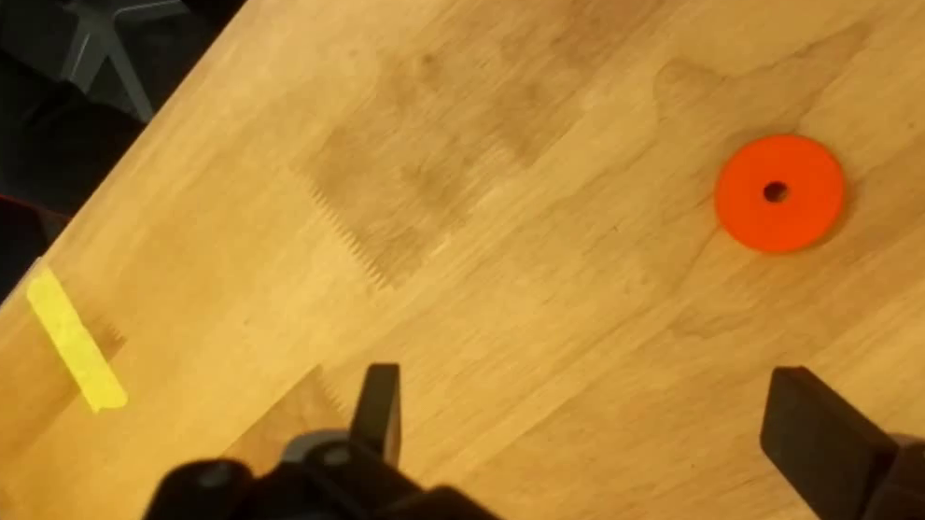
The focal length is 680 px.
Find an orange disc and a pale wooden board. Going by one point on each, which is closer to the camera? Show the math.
Orange disc: at (780, 184), depth ~ 22.2 cm
Pale wooden board: at (407, 191), depth ~ 28.3 cm
Compare the depths: 22.2 < 28.3
Closer to the camera: orange disc
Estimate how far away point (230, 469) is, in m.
0.110
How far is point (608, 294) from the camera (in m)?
0.252
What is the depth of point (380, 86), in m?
0.285
